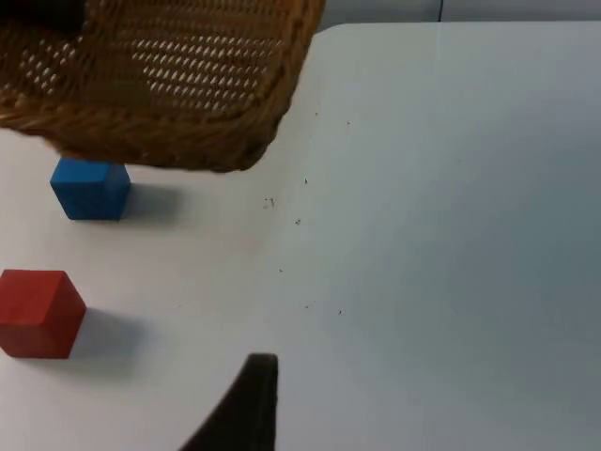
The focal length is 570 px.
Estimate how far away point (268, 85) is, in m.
0.32
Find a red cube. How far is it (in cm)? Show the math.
Pixel: (37, 311)
Edges: (43, 271), (43, 358)
Span in pixels = 358 − 271 = 87 px
Real span ≈ 6.8 cm
Depth = focal length × real span ÷ span in pixels = 570 × 6.8 ÷ 87 = 44.6 cm
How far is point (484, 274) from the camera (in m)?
0.47
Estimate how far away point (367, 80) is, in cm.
66.7
